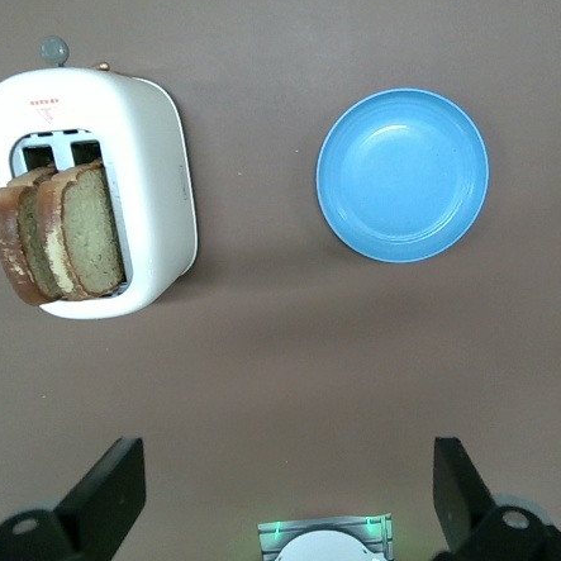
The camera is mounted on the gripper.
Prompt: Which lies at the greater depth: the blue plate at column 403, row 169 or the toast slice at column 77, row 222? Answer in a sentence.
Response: Measured from the camera, the farther of the blue plate at column 403, row 169 and the toast slice at column 77, row 222 is the blue plate.

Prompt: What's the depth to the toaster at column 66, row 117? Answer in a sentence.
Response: In camera coordinates, the toaster at column 66, row 117 has a depth of 40.9 centimeters.

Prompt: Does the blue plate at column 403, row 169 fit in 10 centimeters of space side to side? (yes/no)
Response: No.

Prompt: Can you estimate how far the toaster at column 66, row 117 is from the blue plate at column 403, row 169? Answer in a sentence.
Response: A straight line from the blue plate at column 403, row 169 to the toaster at column 66, row 117 would be 35.4 centimeters long.

